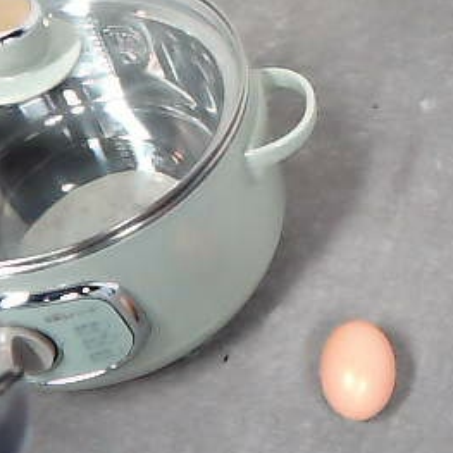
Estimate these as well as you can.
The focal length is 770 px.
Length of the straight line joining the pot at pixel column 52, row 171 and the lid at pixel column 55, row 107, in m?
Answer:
0.046 m
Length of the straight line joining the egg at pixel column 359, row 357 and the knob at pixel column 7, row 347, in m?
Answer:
0.182 m
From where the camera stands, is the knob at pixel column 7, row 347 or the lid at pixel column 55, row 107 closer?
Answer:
the knob
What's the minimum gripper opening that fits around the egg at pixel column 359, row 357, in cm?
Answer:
4.1 cm
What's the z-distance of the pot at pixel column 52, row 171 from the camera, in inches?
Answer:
20.8 in
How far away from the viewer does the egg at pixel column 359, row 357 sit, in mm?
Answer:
427 mm
